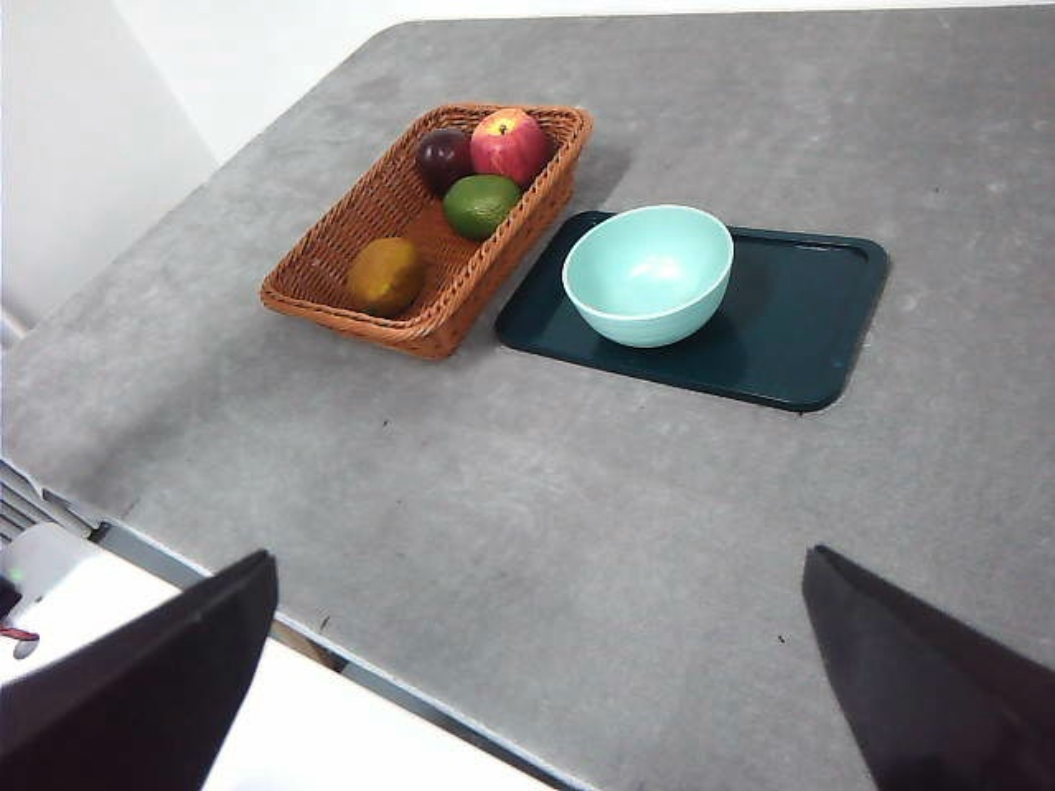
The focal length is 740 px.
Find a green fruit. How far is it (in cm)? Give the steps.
Location: (480, 203)
Edges: (453, 229), (505, 176)
Apparent size = sqrt((505 - 453)^2 + (229 - 176)^2) = 74 px
Physical size ≈ 6.4 cm
Distance from the camera = focal length * physical size / apparent size = 740 * 6.4 / 74 = 64.0 cm
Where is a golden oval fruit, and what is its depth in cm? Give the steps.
Location: (388, 274)
Edges: (346, 277), (424, 277)
Apparent size = 424 - 346 = 78 px
Physical size ≈ 6.4 cm
Distance from the camera = focal length * physical size / apparent size = 740 * 6.4 / 78 = 60.7 cm
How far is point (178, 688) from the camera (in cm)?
9.5
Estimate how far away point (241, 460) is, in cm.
58.6
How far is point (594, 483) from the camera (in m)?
0.48
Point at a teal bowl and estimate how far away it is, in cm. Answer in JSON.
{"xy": [648, 272], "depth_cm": 57.0}
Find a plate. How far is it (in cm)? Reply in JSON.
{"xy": [793, 322], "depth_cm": 52.5}
